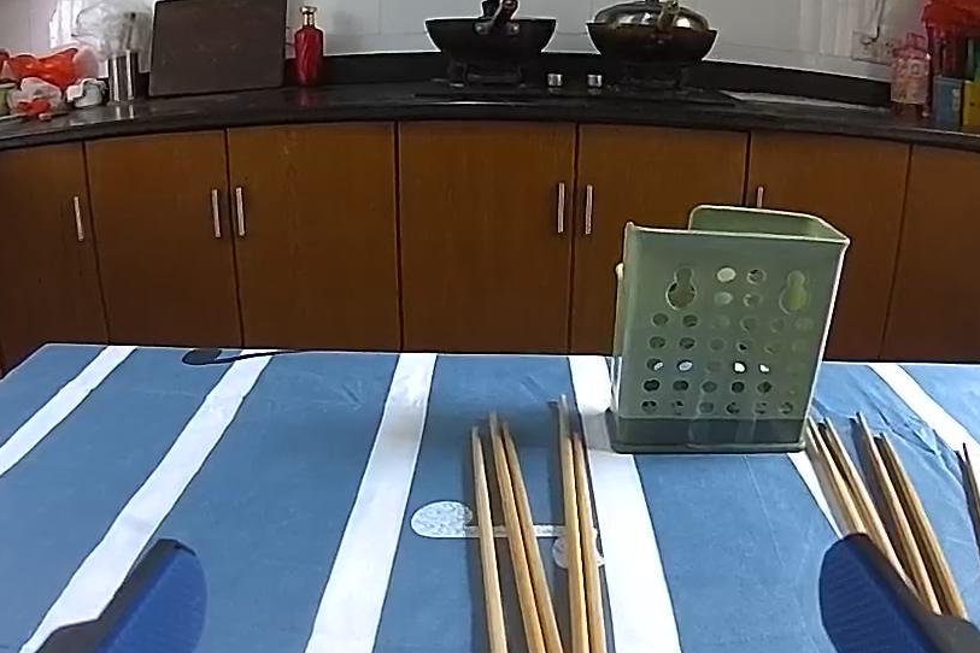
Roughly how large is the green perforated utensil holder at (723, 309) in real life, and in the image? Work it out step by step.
Actual span ≈ 15.7 cm
Opposite edges: (724, 449), (735, 207)
Span in pixels = √((735 − 724)² + (449 − 207)²) = 242 px
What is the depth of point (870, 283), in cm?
165.7
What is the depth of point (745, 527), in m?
0.387
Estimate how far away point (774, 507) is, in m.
0.404
